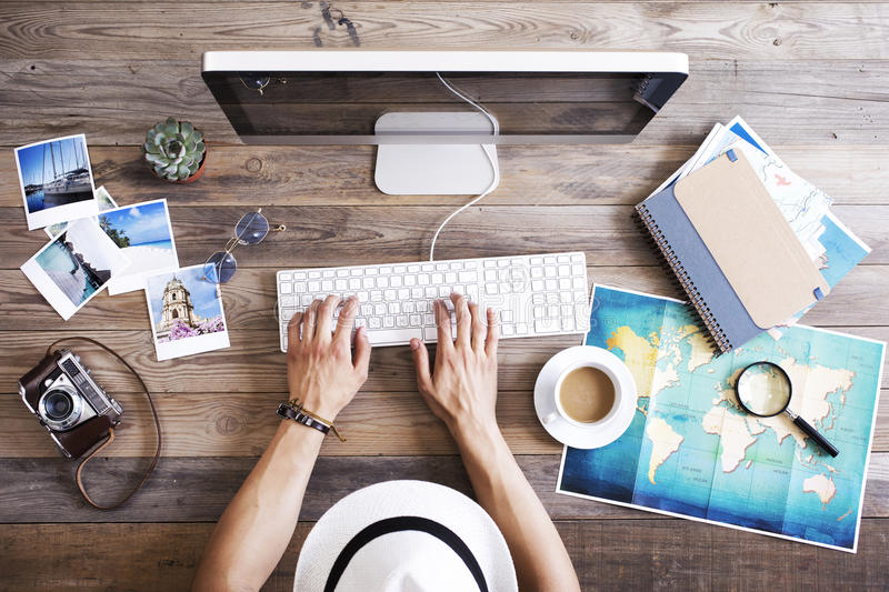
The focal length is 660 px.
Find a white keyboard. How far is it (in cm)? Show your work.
Pixel: (427, 281)
Endpoints: (278, 297), (587, 292)
Apparent span = sqrt((587 - 278)**2 + (297 - 292)**2) = 309 px
Actual span ~ 42.6 cm
Depth = focal length * actual span / apparent span = 660 * 42.6 / 309 = 91.0 cm
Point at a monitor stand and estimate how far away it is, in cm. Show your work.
Pixel: (433, 157)
Endpoints: (377, 156), (496, 154)
Apparent span = sqrt((496 - 377)**2 + (156 - 154)**2) = 119 px
Actual span ~ 16.9 cm
Depth = focal length * actual span / apparent span = 660 * 16.9 / 119 = 93.7 cm
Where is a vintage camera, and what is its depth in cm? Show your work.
Pixel: (69, 402)
Endpoints: (39, 363), (99, 441)
Apparent span = sqrt((99 - 39)**2 + (441 - 363)**2) = 98 px
Actual span ~ 13.2 cm
Depth = focal length * actual span / apparent span = 660 * 13.2 / 98 = 88.9 cm
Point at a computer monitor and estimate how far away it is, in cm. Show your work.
Pixel: (439, 103)
Endpoints: (219, 103), (672, 93)
Apparent span = sqrt((672 - 219)**2 + (103 - 93)**2) = 453 px
Actual span ~ 52.7 cm
Depth = focal length * actual span / apparent span = 660 * 52.7 / 453 = 76.8 cm
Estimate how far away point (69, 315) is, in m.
0.936
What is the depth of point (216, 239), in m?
0.947
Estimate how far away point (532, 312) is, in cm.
91.4
